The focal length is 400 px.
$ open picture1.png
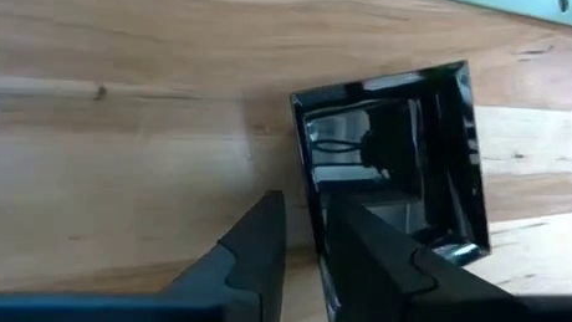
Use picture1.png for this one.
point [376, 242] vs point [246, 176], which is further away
Point [246, 176]
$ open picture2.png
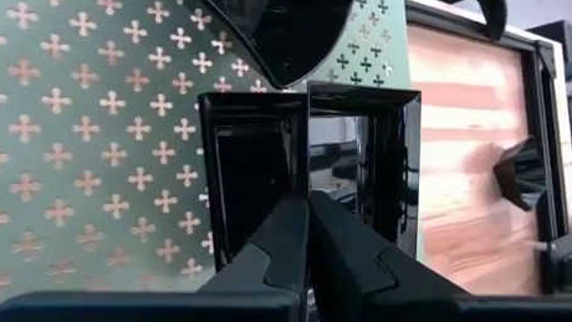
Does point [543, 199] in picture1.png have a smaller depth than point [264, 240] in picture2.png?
No
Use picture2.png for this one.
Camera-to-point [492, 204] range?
57.4 cm
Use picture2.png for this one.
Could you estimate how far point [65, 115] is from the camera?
11.4 cm
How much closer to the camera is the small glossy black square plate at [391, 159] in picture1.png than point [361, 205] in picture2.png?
2.4 cm
